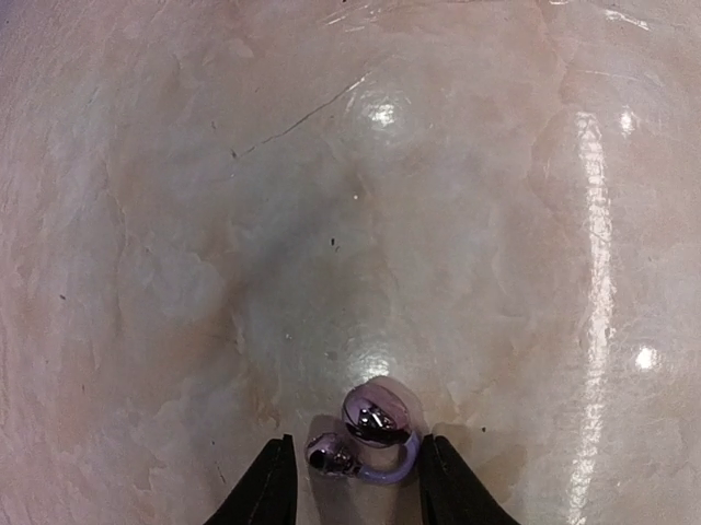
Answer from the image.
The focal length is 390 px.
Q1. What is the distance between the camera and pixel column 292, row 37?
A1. 131 millimeters

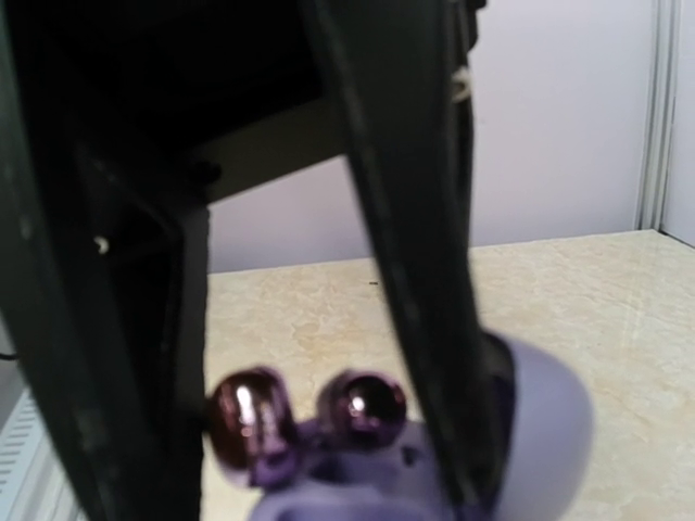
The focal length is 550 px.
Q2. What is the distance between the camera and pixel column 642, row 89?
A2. 791 millimeters

